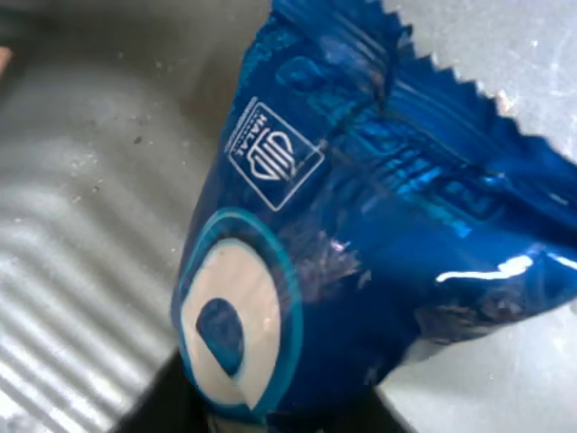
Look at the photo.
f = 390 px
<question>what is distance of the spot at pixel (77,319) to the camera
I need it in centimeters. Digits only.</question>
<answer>11.4</answer>
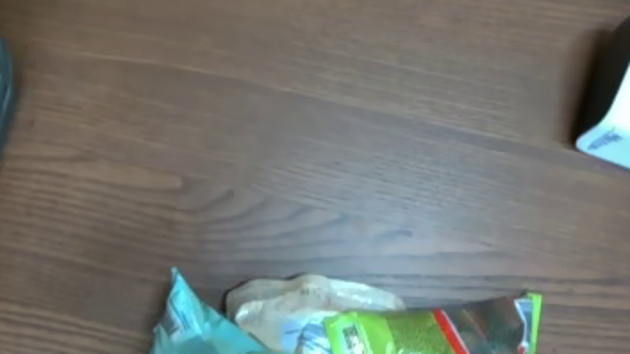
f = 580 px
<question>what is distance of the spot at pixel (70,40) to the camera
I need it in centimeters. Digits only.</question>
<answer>46.8</answer>
